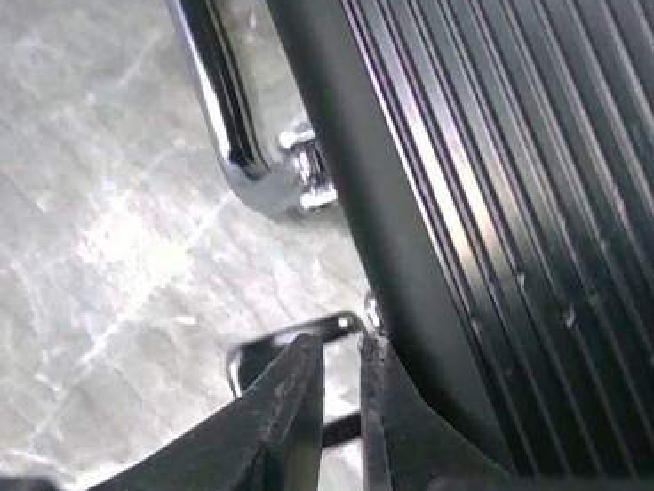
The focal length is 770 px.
- Work out whether the spot at pixel (x=448, y=203) or the spot at pixel (x=114, y=278) is the more distant one.
(A) the spot at pixel (x=114, y=278)
(B) the spot at pixel (x=448, y=203)
- (A)
- Work out whether the spot at pixel (x=52, y=123) or the spot at pixel (x=157, y=477) is the more distant one.
(A) the spot at pixel (x=52, y=123)
(B) the spot at pixel (x=157, y=477)
- (A)
- Work out whether the spot at pixel (x=36, y=130) or the spot at pixel (x=406, y=438) is the more distant one.
(A) the spot at pixel (x=36, y=130)
(B) the spot at pixel (x=406, y=438)
- (A)
- Where along the depth axis is the spot at pixel (x=118, y=399), counting from the camera?
(A) 0.149 m
(B) 0.220 m
- (B)
- Determine the distance from the spot at pixel (x=114, y=278) to the spot at pixel (x=118, y=399).
(A) 0.157 m
(B) 0.095 m
(C) 0.057 m
(D) 0.034 m
- (D)
